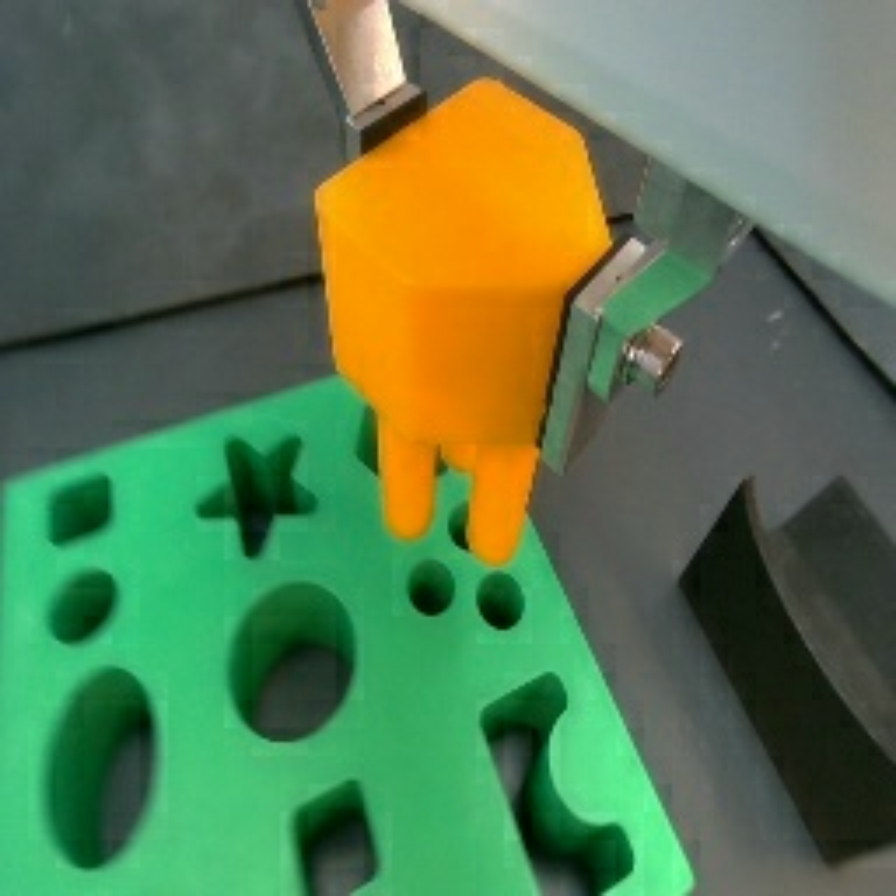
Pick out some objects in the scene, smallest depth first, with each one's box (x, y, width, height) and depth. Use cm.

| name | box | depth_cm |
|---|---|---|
| green shape sorting board | [0, 378, 693, 518] | 23.7 |
| black curved block | [679, 480, 217, 381] | 24.6 |

